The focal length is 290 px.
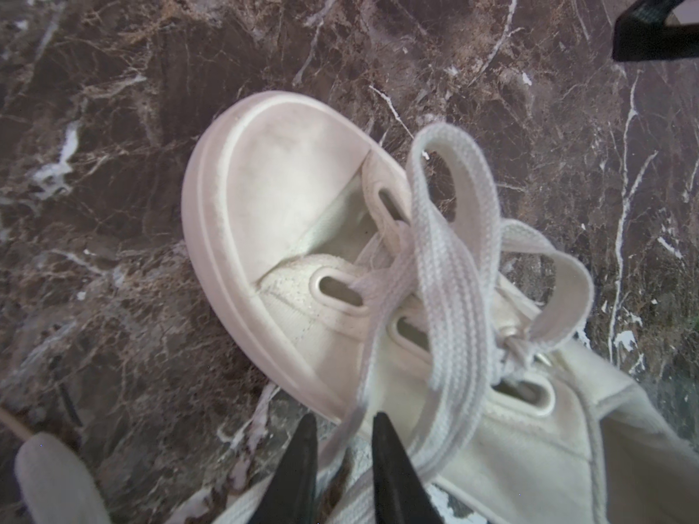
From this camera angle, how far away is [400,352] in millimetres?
101

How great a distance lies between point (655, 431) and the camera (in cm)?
11.8

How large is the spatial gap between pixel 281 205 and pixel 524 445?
0.344ft

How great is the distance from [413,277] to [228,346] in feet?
0.292

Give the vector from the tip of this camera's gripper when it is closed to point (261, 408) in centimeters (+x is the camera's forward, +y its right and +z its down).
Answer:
(3.8, -3.7, 1.1)

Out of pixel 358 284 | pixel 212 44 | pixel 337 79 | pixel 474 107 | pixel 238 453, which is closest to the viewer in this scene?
pixel 358 284

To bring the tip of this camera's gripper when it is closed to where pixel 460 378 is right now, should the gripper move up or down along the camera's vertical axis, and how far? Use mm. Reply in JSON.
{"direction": "up", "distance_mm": 20}

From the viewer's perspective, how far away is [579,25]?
281 millimetres

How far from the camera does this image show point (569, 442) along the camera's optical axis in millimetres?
90

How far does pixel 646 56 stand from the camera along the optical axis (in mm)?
115

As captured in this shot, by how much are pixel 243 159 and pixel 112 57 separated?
3.81 inches

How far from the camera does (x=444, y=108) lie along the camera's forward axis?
0.660ft

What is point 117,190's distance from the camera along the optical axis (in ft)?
0.404

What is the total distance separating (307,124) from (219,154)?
0.104 ft

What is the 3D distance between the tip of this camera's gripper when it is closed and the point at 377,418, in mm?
14

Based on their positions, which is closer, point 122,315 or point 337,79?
point 122,315

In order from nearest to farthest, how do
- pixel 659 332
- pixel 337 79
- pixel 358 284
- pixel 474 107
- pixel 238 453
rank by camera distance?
pixel 358 284, pixel 238 453, pixel 337 79, pixel 474 107, pixel 659 332

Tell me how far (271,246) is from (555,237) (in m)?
0.221

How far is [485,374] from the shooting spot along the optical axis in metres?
0.083

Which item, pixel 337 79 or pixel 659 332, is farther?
pixel 659 332

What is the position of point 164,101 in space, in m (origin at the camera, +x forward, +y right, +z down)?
(0.135, -0.086, -0.070)

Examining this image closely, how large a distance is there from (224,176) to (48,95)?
9.6cm

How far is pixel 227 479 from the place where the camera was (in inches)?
4.87

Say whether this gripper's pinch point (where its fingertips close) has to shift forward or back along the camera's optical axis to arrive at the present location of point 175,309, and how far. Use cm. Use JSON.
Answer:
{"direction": "forward", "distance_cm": 3.1}

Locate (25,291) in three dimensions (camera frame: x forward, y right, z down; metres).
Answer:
(0.108, -0.122, 0.011)

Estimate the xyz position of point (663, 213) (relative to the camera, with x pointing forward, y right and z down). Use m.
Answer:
(0.290, 0.302, -0.044)

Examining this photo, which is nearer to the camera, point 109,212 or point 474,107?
point 109,212
